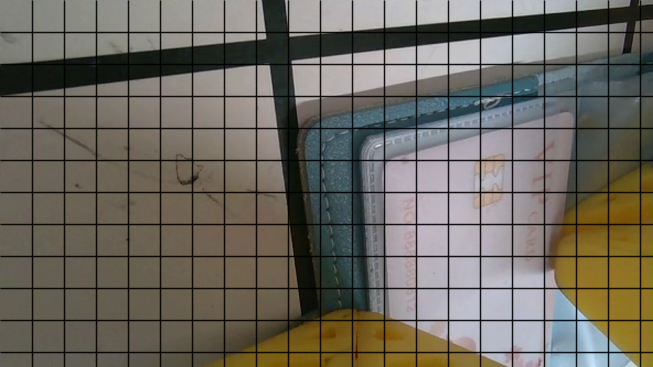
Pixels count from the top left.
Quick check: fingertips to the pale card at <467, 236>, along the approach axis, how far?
1.2 cm

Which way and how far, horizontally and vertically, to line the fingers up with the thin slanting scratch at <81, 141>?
4.1 cm left, 4.8 cm up

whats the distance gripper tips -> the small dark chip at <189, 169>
5.0 cm

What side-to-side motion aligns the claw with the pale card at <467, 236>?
2.5 cm right

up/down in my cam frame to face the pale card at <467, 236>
up

